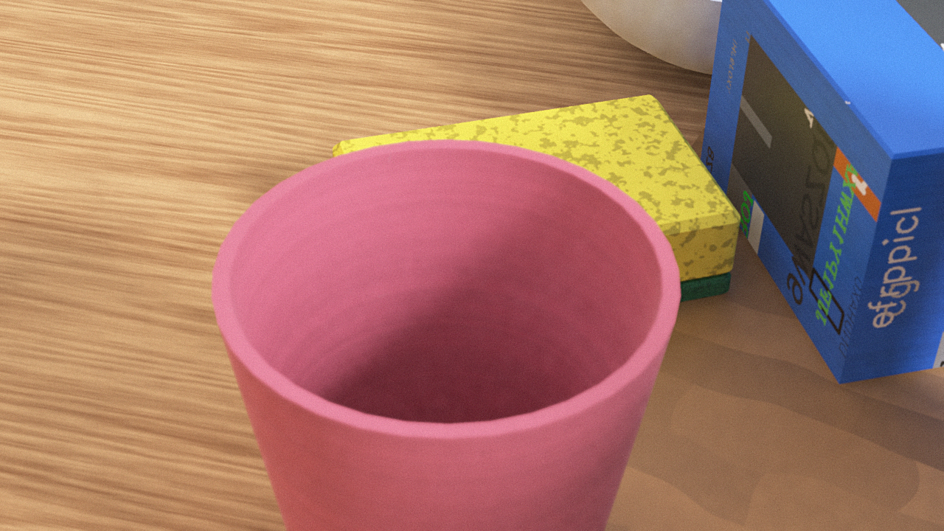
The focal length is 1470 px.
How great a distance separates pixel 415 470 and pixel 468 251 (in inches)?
2.85

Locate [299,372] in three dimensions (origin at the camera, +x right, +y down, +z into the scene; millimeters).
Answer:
(-33, 20, 282)

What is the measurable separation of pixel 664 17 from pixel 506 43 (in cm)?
7.1

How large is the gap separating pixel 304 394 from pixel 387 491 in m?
0.021

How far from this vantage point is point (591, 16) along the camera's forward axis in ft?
1.583

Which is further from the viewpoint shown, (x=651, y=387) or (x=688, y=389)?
(x=688, y=389)

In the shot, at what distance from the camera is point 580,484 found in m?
0.242

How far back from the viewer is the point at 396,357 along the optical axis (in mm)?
300

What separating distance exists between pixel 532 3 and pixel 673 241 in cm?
16.0

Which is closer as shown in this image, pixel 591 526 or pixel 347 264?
pixel 591 526

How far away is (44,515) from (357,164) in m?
0.107

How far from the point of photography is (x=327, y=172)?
0.894ft

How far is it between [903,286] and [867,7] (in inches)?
2.79

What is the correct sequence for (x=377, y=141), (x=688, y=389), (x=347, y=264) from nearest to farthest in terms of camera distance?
(x=347, y=264) → (x=688, y=389) → (x=377, y=141)

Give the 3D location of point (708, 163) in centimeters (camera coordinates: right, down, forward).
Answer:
(6.5, -2.8, 40.8)

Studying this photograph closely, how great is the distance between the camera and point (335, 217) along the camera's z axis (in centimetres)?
27.8

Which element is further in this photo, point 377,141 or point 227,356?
point 377,141

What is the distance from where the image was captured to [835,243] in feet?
1.105

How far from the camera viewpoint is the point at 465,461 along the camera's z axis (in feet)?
0.735

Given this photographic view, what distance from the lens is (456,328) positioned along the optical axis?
29.9cm

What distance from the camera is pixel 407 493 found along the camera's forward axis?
0.231 meters

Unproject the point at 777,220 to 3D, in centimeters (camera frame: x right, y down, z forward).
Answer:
(7.6, -1.1, 36.7)

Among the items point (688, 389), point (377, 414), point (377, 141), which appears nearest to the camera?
point (377, 414)
